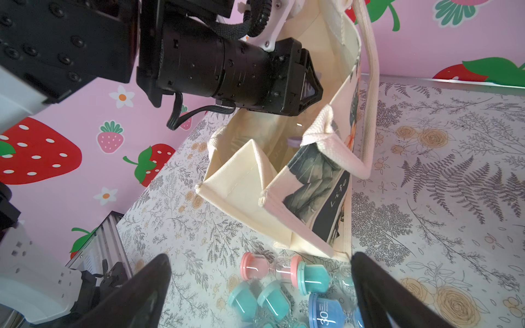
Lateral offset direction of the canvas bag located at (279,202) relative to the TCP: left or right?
right
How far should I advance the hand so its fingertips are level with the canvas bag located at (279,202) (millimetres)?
45 mm
